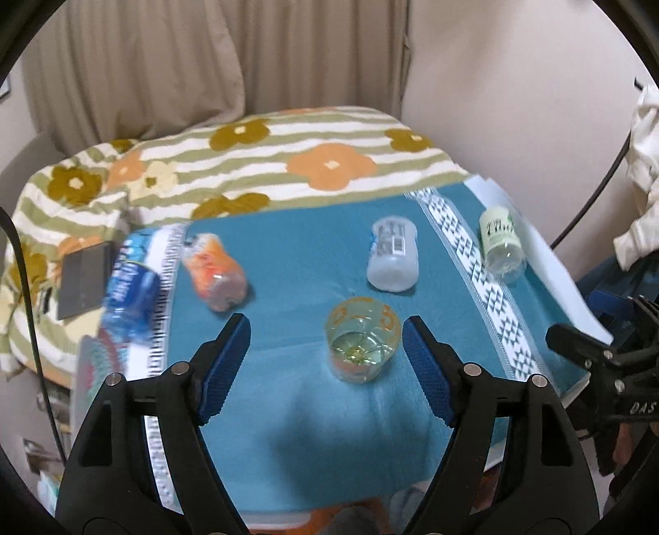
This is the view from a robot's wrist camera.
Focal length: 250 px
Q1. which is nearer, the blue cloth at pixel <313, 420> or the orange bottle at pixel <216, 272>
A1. the blue cloth

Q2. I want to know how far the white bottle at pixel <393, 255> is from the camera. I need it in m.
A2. 0.262 m

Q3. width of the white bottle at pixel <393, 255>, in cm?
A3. 5.4 cm

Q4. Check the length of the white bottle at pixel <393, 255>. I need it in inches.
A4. 3.6 in

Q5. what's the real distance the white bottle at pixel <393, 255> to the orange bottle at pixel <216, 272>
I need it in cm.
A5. 18.6 cm

